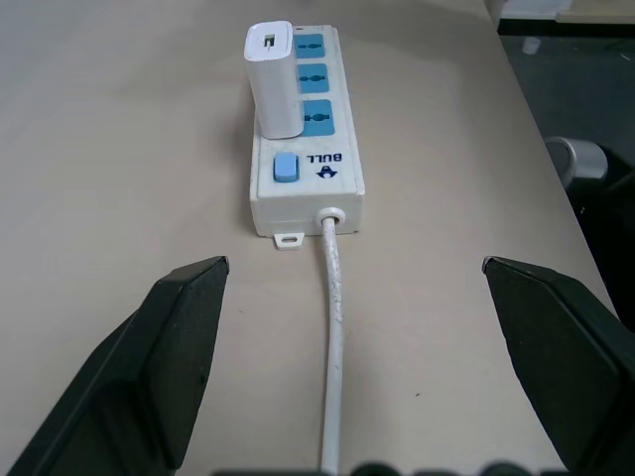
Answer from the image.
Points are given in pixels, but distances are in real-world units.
Please compute the straight-line distance between pixel (410, 149) and pixel (332, 400).
=> 0.170 metres
Do you think pixel (496, 229) or pixel (421, 98) is closer to the camera?
=> Pixel (496, 229)
Report the depth value at pixel (410, 149).
=> 0.263 metres
depth check: pixel (509, 214) vs pixel (332, 400), which is farther
=> Pixel (509, 214)
From where this photo was taken, how far away is pixel (388, 101)?
=> 0.292 metres
Estimate the camera's range to pixel (520, 278).
=> 0.084 metres
